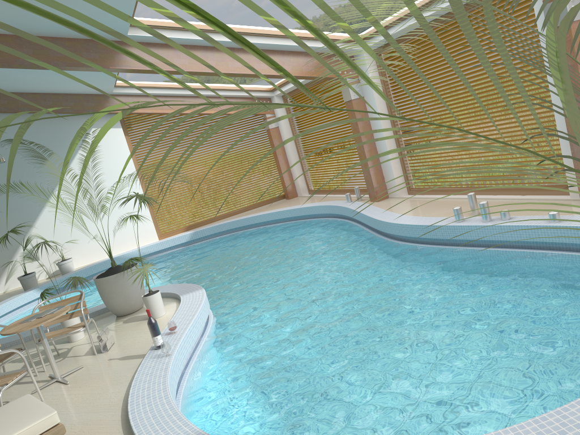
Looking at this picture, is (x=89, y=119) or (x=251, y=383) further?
(x=251, y=383)

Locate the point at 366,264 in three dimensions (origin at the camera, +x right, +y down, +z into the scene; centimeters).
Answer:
(112, 69, 733)

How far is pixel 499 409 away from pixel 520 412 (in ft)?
0.43

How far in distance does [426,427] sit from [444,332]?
1.40 metres

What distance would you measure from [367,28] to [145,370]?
16111 millimetres

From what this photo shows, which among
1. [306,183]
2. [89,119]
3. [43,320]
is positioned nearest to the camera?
[89,119]

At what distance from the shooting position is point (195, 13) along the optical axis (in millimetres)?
358

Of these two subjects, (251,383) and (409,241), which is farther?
(409,241)

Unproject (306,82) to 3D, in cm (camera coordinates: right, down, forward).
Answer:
(43, -346, 1286)

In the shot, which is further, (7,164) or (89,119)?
(7,164)

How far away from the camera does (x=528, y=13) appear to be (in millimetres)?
1356

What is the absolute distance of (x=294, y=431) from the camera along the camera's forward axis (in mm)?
3715

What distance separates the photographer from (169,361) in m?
4.84

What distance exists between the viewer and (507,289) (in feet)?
16.8

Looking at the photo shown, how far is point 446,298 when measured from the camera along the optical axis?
5.34 m

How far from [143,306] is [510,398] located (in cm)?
552

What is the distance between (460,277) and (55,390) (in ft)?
15.0

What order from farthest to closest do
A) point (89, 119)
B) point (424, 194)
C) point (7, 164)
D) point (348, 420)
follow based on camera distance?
point (7, 164), point (424, 194), point (348, 420), point (89, 119)

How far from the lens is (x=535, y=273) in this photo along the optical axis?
17.4 ft

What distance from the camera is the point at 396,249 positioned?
25.2 feet

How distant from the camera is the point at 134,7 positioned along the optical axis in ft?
23.1

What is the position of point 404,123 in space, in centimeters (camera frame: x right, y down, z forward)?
(234, -191, 1025)

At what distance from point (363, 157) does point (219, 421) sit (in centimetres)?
736
